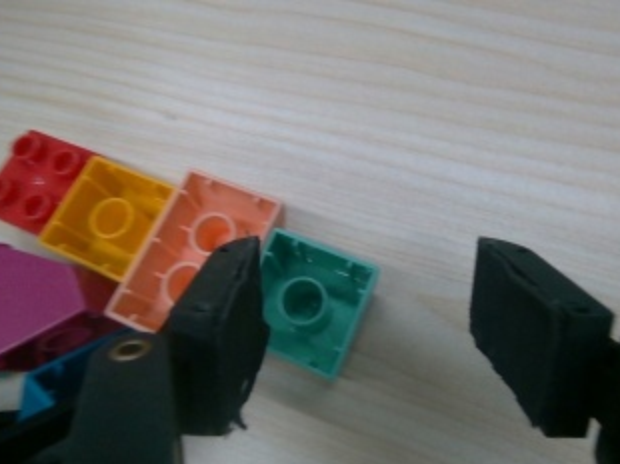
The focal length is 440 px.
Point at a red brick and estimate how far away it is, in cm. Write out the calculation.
Position in the image: (31, 181)
Edges: (4, 218), (61, 140)
Apparent size = √((61 − 4)² + (218 − 140)²) = 97 px
Physical size ≈ 3.0 cm
Depth = focal length × physical size / apparent size = 440 × 3.0 / 97 = 13.6 cm
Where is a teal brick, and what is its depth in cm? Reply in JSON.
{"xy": [323, 301], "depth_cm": 11.9}
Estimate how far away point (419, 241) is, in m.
0.142
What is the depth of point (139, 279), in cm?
12.1
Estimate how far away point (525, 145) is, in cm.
15.1
